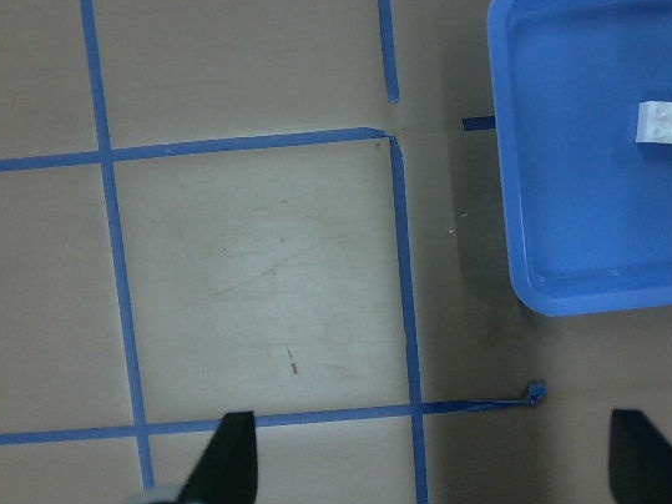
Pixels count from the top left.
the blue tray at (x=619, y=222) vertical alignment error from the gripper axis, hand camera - 1.0 cm up
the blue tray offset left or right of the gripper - 17.5 cm to the right
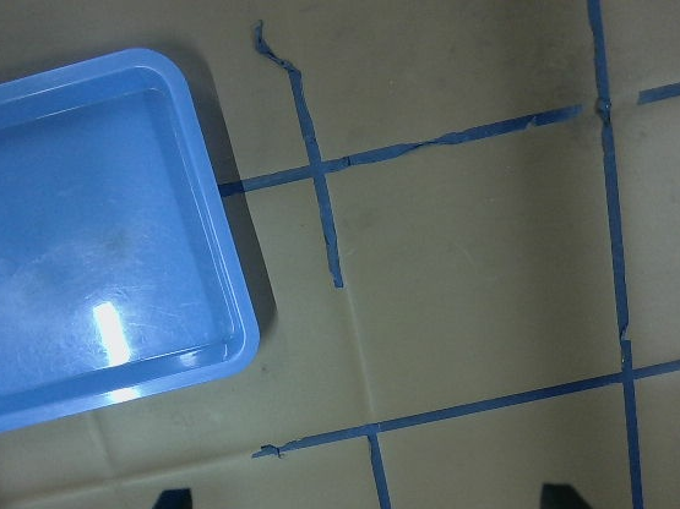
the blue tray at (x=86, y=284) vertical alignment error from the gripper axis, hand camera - 2.9 cm up
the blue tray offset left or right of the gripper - 21.3 cm to the left
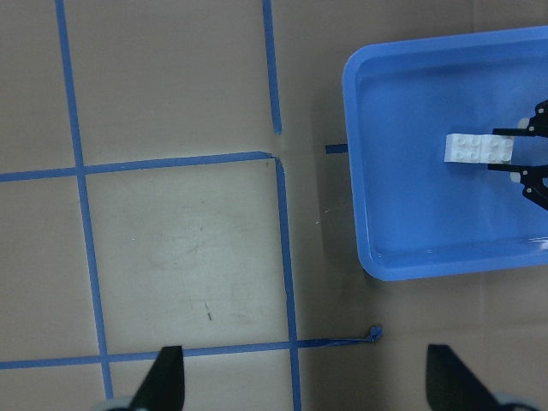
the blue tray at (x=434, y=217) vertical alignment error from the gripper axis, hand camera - 0.8 cm up
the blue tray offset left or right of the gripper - 17.7 cm to the right
